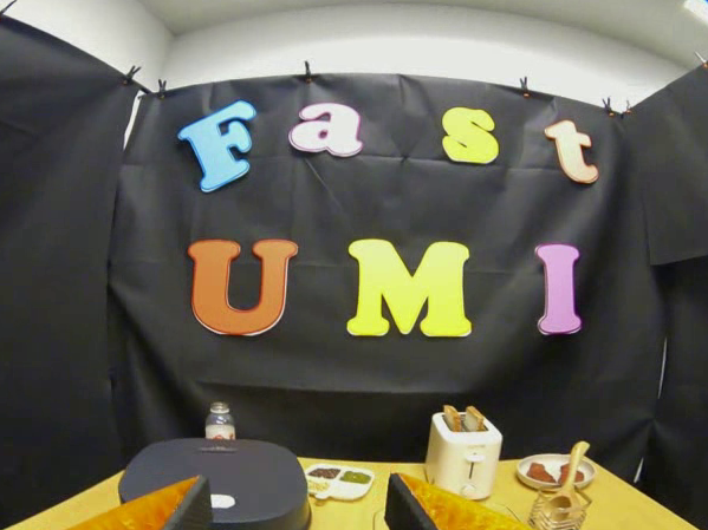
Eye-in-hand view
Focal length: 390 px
<question>Give the depth of point 303,380 relative to the camera.
a) 96.4cm b) 211.6cm</question>
<answer>a</answer>
<question>What distance separates point 586,315 from the camera?
a) 210.1cm b) 438.6cm c) 100.7cm</question>
<answer>c</answer>
<question>Measure the straight-line distance from point 80,92 to point 0,331.
a) 84.7cm b) 185.0cm c) 403.8cm</question>
<answer>a</answer>
<question>Now find how far point 332,111 is from point 296,447.
a) 70.1cm b) 117.8cm</question>
<answer>b</answer>
<question>Is the gap between the camera and point 80,92 smaller than 200cm?
a) No b) Yes</question>
<answer>b</answer>
<question>What distance separates point 0,331 from the camera?
a) 130.9cm b) 29.5cm c) 62.1cm d) 14.0cm</question>
<answer>c</answer>
<question>how far away is point 114,421 from the camera in this shot
a) 172.6cm b) 89.0cm c) 334.8cm</question>
<answer>b</answer>
